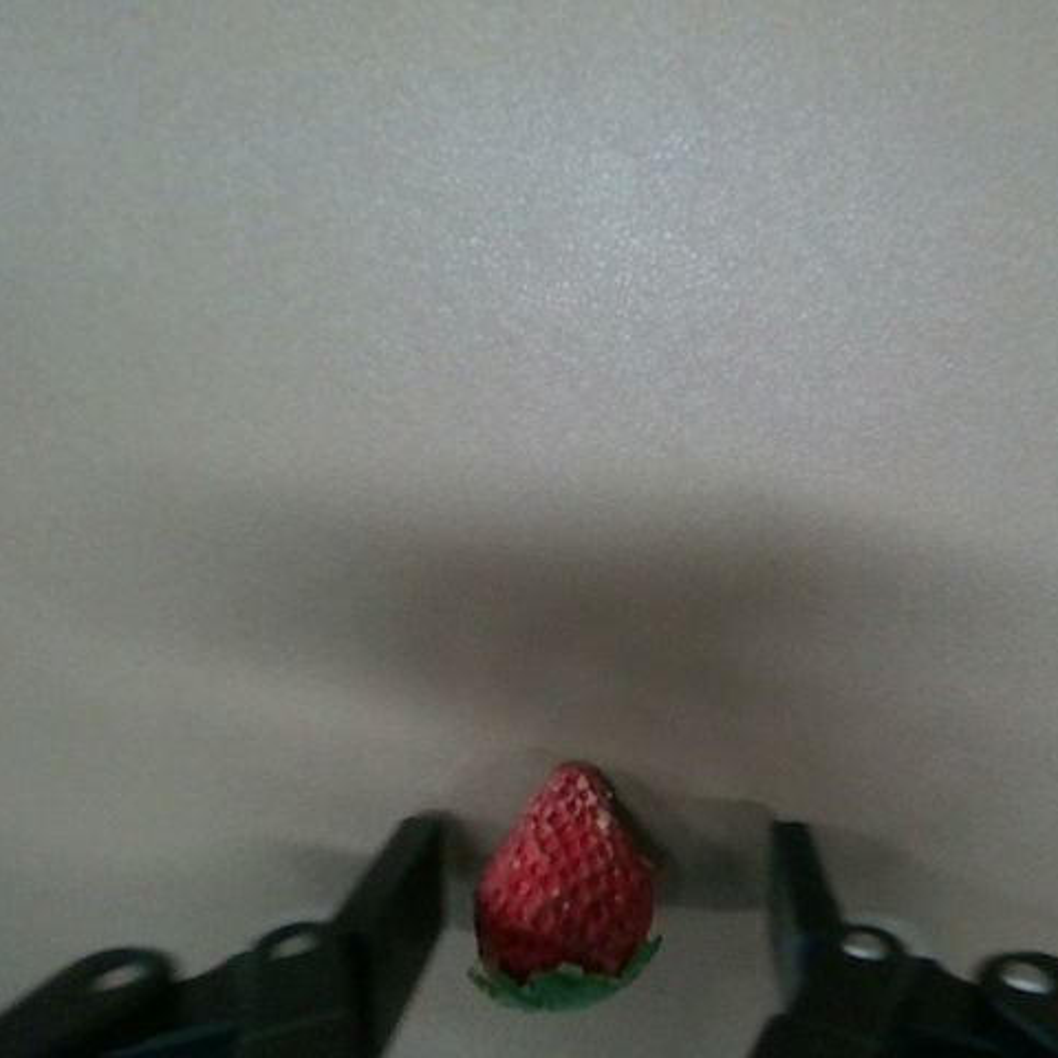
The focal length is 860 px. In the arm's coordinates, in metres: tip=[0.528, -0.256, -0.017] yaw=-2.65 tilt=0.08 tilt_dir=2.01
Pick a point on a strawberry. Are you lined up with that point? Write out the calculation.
Strawberry: pixel (565, 898)
Spot straight below the gripper: (603, 861)
Error right in the image ≈ -0.004 m
Error up in the image ≈ 0.012 m (as if seen from straight overhead; perspective puts the point's pixel below the landing spot)
Image right, in the arm's axes = (cos(yaw), sin(yaw)) = (cos(-2.65), sin(-2.65)) = (-0.882, -0.472)
Image up, in the arm's axes = (-sin(yaw), cos(yaw)) = (0.472, -0.882)
Move = error right × image right + error up × image up = -0.004 × (-0.882, -0.472) + 0.012 × (0.472, -0.882) = (0.009, -0.009) m
Goal = tip + move = (0.528, -0.256) + (0.009, -0.009) = (0.537, -0.265) m
Distance to move = √(0.009² + (-0.009)²) = 0.013 m
Lined up (within 0.02 m)? 0.013 < 0.02, so yes
